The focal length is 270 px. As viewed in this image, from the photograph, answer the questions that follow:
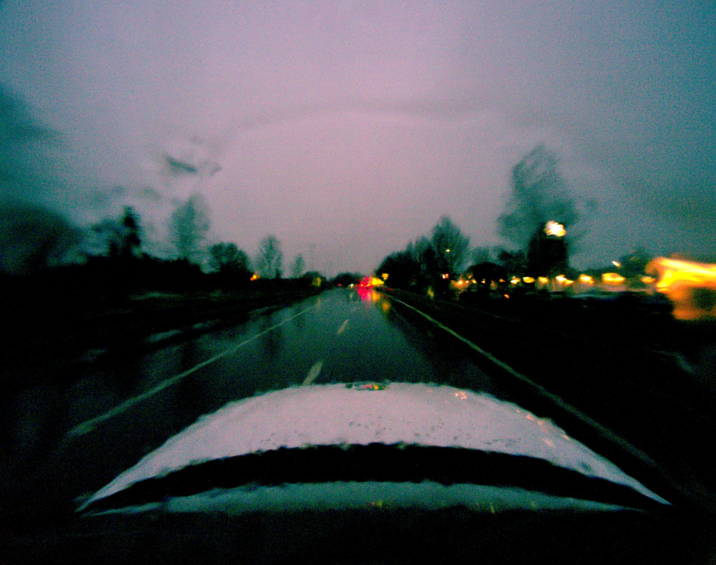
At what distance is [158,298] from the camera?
41.5 meters

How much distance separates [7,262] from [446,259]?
3392cm

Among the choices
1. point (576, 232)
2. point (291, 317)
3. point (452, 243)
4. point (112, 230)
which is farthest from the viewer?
point (112, 230)

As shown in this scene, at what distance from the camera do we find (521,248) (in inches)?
412

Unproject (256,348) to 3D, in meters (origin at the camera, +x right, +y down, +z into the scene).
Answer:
(-2.49, 1.56, 6.28)

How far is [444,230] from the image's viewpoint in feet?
71.9

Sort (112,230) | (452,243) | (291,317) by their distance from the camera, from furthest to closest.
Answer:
1. (112,230)
2. (452,243)
3. (291,317)

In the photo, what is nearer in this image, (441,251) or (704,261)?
(441,251)

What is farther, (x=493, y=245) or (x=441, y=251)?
(x=441, y=251)

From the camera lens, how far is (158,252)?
1520 cm

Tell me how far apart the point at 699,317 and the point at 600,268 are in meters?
38.4

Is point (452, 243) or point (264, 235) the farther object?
point (264, 235)

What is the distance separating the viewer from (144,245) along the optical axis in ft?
114

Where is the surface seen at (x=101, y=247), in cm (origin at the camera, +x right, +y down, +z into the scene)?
(-3080, -392, 3159)

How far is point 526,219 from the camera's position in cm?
1079

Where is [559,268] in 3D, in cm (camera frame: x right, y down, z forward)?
(814, -49, 1112)

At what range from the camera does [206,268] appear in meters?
16.6

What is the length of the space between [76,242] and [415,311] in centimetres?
4289

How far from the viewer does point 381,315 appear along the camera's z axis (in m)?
48.5

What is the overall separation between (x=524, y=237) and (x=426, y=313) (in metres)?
5.05

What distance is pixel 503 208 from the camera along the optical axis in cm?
1072

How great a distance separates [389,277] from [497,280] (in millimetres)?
36308

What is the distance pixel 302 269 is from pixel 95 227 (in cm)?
2611
